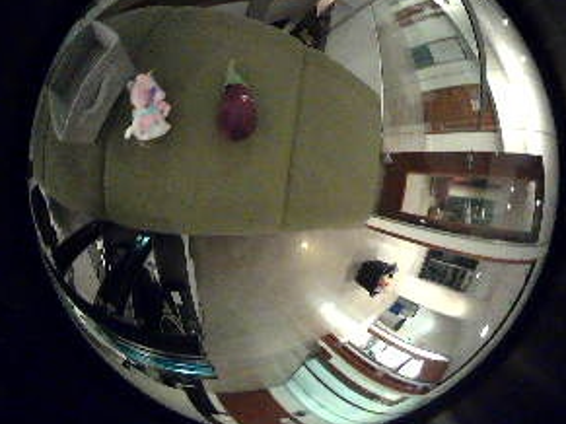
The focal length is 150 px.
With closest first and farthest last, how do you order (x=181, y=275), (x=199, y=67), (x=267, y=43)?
(x=199, y=67)
(x=267, y=43)
(x=181, y=275)

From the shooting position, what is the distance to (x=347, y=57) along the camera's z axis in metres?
1.54

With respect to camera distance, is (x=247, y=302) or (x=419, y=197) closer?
(x=247, y=302)

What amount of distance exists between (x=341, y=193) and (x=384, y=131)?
152.2cm

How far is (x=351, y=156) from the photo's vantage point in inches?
21.93

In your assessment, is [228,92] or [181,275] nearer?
[228,92]

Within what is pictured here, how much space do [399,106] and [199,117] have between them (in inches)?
81.19

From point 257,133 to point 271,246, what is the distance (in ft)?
2.83

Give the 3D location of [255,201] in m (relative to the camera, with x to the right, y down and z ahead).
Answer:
(-0.079, -0.029, 0.425)

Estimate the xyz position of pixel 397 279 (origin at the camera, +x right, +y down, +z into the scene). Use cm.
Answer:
(191.0, 129.8, 203.7)

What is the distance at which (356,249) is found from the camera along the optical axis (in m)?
1.64

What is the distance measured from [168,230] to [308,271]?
1230 millimetres

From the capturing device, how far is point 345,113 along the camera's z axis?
483 millimetres

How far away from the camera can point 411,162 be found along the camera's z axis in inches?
46.80

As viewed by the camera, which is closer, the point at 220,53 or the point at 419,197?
the point at 220,53

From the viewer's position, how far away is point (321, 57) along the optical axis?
356 millimetres

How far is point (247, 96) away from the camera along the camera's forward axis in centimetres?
24.6

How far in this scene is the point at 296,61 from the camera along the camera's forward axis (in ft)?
1.08

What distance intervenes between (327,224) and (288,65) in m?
0.62

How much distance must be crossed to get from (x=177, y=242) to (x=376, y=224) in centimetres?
190.3

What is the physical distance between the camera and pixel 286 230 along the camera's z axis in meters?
0.52

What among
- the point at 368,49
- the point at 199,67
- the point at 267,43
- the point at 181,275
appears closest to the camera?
the point at 199,67

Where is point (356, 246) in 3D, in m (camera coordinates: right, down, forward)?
(0.854, 0.436, 1.627)
